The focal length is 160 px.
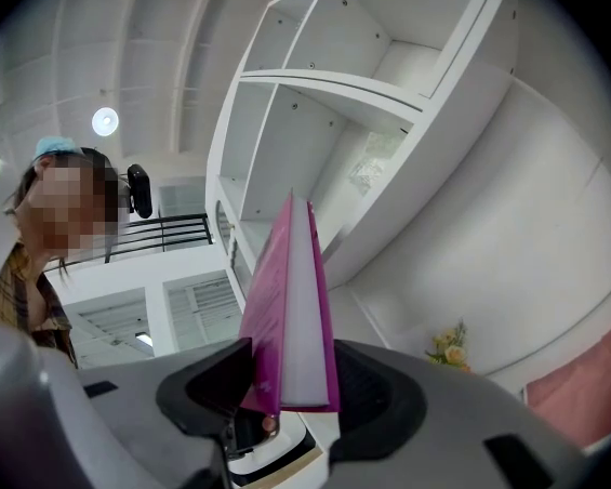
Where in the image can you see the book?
(288, 312)

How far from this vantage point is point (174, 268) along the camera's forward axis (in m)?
1.500

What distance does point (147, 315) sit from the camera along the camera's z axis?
1157 millimetres

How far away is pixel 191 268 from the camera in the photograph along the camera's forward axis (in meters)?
1.592

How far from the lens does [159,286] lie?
4.474ft
